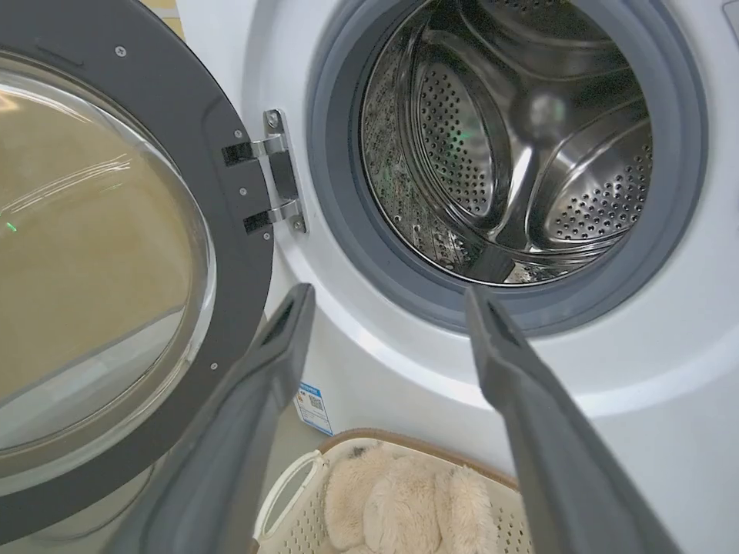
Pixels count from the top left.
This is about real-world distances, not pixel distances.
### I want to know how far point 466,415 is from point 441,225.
39.0 centimetres

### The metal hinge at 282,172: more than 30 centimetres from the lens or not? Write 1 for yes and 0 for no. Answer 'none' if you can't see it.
1

